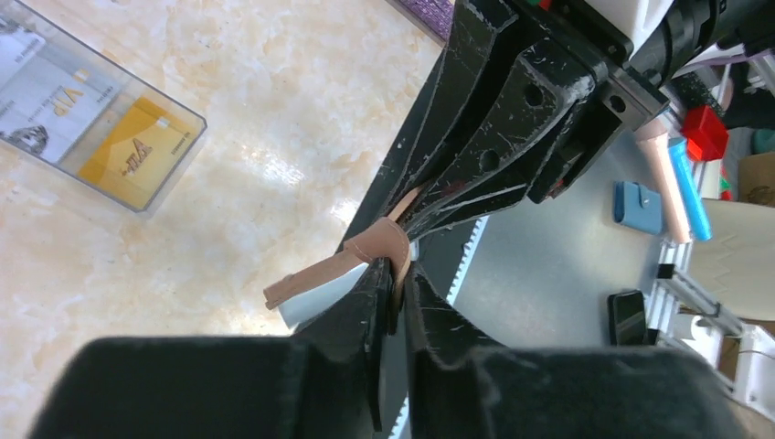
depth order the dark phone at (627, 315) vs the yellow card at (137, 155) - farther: The dark phone
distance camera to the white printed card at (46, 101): 322mm
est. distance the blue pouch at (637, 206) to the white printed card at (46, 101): 779mm
